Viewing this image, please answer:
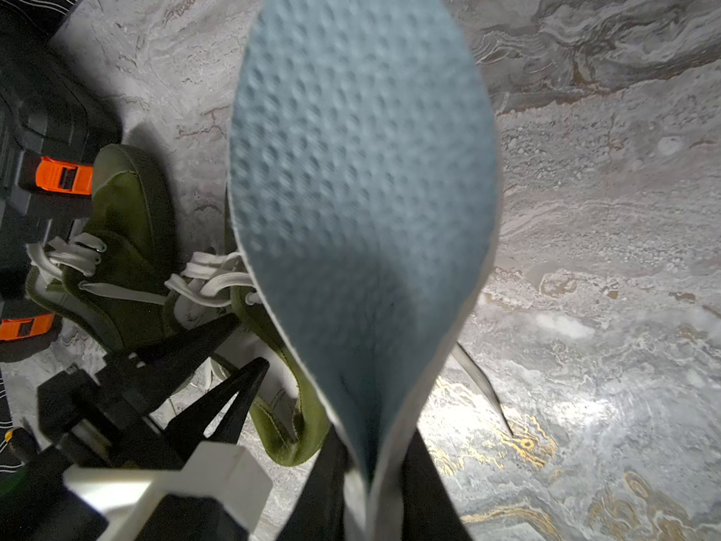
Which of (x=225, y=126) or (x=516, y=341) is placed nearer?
(x=516, y=341)

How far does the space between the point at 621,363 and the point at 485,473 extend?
12.1 cm

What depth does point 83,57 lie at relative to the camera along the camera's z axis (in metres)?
0.394

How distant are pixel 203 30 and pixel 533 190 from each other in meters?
0.339

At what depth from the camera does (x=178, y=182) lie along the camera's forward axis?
33.8 centimetres

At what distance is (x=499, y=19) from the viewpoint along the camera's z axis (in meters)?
0.196

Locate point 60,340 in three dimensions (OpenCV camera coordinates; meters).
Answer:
(-0.452, 0.098, 0.483)

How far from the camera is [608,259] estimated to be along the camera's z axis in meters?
0.182

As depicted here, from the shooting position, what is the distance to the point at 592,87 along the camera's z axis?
0.178 m

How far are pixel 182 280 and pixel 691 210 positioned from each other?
0.337 m

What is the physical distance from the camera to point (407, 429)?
0.077 m

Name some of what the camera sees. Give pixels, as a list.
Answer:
- single insole (363,211)

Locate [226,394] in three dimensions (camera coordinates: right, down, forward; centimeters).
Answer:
(-10.7, 9.3, 25.2)

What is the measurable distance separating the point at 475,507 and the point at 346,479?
22.2 centimetres

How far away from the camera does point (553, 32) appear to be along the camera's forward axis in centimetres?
18.3

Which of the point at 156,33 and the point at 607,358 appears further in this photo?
the point at 156,33

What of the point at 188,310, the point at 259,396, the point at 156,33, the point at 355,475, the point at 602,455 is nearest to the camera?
the point at 355,475

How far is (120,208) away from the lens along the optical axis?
0.318 metres
